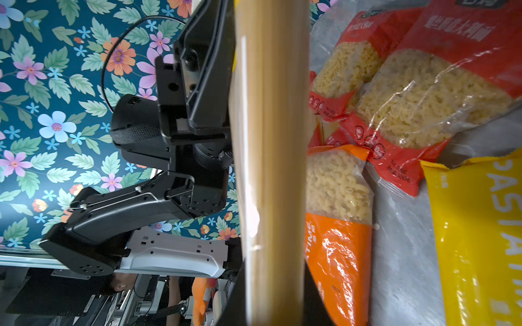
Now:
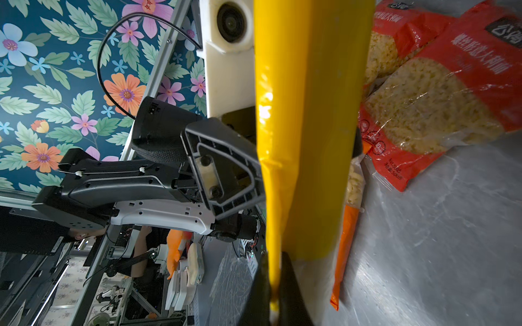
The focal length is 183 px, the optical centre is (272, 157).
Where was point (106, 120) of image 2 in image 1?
[129, 175]
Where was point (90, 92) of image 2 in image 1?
[115, 153]
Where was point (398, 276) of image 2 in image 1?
[435, 308]
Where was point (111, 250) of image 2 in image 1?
[138, 306]
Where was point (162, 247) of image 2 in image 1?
[190, 300]
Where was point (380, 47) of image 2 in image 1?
[359, 54]
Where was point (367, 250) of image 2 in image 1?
[391, 277]
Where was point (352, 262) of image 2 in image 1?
[377, 295]
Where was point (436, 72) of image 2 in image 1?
[417, 58]
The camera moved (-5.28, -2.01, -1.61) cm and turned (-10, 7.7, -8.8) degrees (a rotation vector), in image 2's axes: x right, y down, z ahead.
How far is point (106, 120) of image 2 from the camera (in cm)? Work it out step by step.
Same point in image 1: (129, 175)
Lens distortion: small
Without the rotation = (129, 175) rotated by (10, -7.7, 8.8) degrees = (84, 116)
Disparity in x = 84 - 106 = -22 px
Pixels from centre = 84 - 272 = -188 px
Depth = (focal length * move right - pixels from centre * move ahead) / disparity = (183 * (-5.28) - (-188) * (-1.61)) / (-22) = (-966.24 - 302.68) / (-22) = -1268.92 / (-22) = 57.7 cm
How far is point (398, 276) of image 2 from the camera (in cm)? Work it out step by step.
Same point in image 1: (435, 308)
Lens distortion: small, but non-square pixels can throw off triangulation
Estimated depth ≈ 25.0 cm
